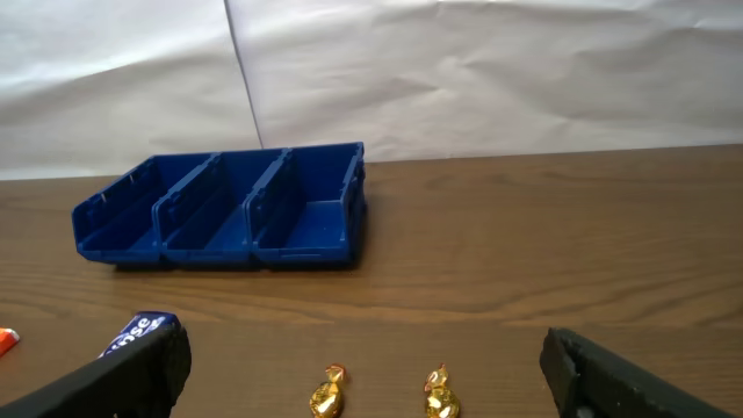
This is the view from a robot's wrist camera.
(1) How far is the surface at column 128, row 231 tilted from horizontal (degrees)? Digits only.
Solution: 84
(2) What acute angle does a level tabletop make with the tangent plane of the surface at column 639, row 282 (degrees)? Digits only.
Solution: 0
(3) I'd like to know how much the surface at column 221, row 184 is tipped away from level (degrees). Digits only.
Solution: 88
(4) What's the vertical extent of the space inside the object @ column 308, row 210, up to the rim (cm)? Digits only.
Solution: 8
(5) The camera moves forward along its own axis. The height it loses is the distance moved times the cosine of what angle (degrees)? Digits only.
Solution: 60
